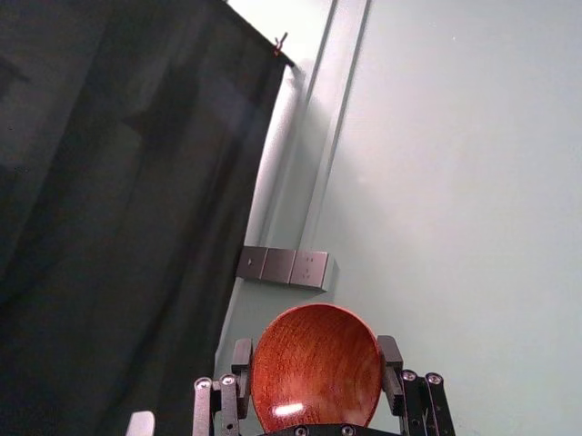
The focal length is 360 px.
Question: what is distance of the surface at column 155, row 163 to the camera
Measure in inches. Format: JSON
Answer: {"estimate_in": 34}

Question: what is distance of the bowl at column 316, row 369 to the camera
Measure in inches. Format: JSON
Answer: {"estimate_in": 6}

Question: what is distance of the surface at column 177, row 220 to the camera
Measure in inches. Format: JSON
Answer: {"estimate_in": 35}

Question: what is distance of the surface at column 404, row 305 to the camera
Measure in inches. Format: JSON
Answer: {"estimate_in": 29}

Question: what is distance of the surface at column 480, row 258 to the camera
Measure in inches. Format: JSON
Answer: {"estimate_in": 27}

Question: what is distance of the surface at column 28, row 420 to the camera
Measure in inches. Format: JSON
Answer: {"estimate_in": 26}

